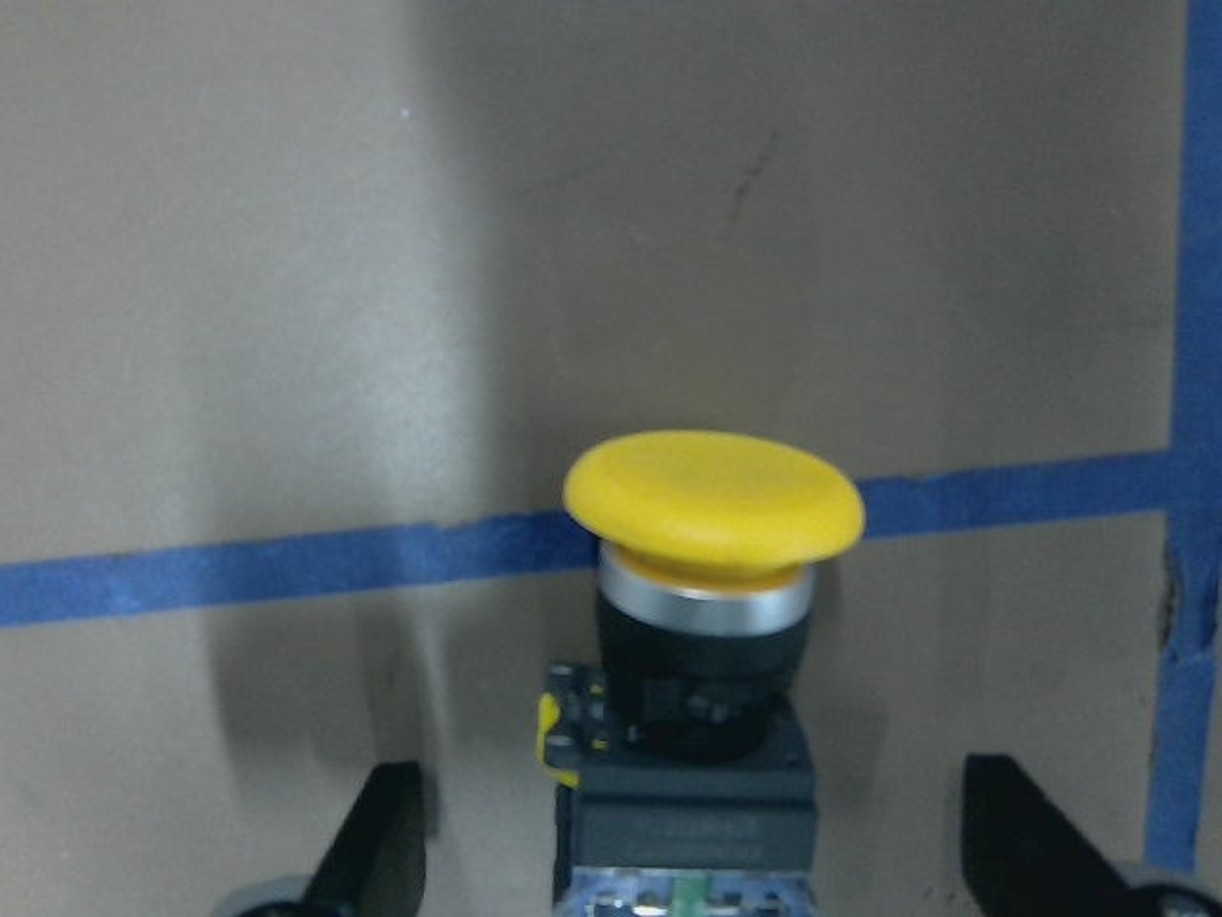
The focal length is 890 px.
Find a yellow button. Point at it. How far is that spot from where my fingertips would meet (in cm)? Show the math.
Where the fingertips would meet: pixel (684, 779), depth ≈ 16.0 cm
Yellow button: pixel (707, 505), depth ≈ 11.0 cm
Ahead = object depth - fingertip depth = 11.0 - 16.0 = -5.0 cm
Right of the fingertips ≈ -0.1 cm
Down from the fingertips ≈ -5.2 cm
Distance = √(ahead² + right² + down²) = √((-5.0)² + (-0.1)² + (-5.2)²) = 7.2 cm
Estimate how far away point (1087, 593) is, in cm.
14.6
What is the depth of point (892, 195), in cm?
12.9
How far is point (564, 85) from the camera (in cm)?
12.3
